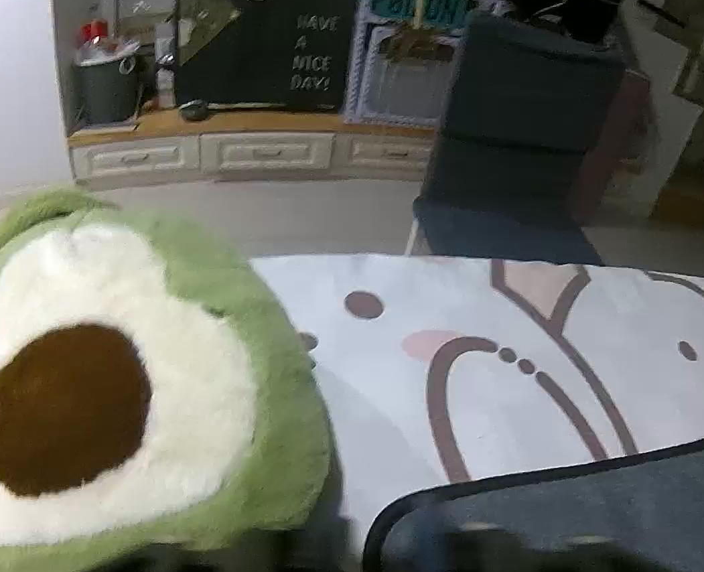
Quick sanity check: the point at (122, 349) more than 40 centimetres out from the camera?
[A] Yes
[B] No
Answer: B
The point at (100, 8) is how far from the camera?
[A] 161 centimetres
[B] 292 centimetres
Answer: A
Tell me how far into the scene the point at (232, 21) sits, measured from the camera.
[A] 71 centimetres
[B] 154 centimetres
Answer: B
How far is it from the point at (538, 47) over to the point at (100, 8)?
[A] 80 centimetres
[B] 38 centimetres
[C] 18 centimetres
[D] 170 centimetres
Answer: D
What is the direct line distance between the point at (232, 21) and the point at (95, 143)?
[A] 38 centimetres
[B] 64 centimetres
[C] 23 centimetres
[D] 108 centimetres
Answer: B
I want to know how far the point at (617, 153) is from the camera.
[A] 252 centimetres
[B] 175 centimetres
Answer: B
